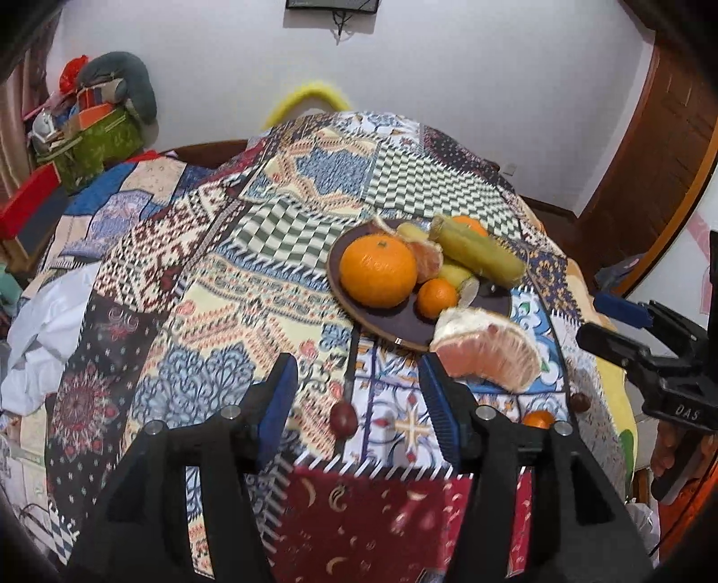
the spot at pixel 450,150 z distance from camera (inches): 21.0
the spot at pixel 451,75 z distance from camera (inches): 39.9
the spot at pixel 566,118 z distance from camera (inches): 44.0
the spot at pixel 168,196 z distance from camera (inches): 23.8
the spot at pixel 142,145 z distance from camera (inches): 41.3
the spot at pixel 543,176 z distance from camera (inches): 59.2
